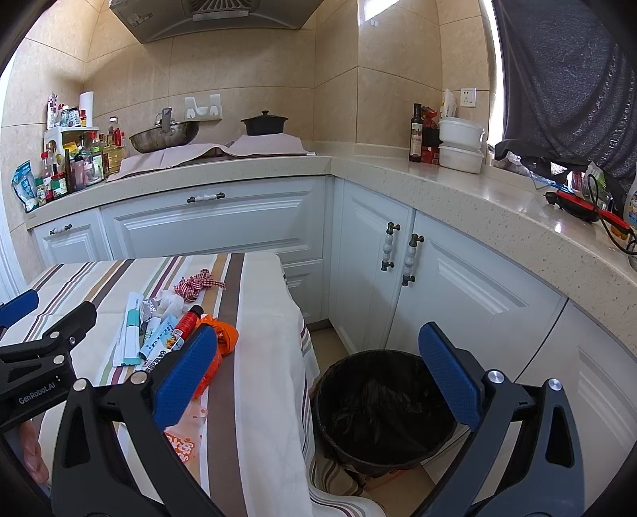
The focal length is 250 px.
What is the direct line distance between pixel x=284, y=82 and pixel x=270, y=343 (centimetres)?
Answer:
127.4 centimeters.
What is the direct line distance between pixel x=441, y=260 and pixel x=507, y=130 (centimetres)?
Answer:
76.5 centimeters.
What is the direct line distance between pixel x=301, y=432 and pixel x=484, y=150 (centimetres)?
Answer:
102.3 centimeters.
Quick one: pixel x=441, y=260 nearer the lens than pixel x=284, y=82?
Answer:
Yes.
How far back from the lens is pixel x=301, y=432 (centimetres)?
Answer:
18.9 centimeters.
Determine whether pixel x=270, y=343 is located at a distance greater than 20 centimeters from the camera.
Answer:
Yes.
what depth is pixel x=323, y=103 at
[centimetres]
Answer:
103.2 centimeters.
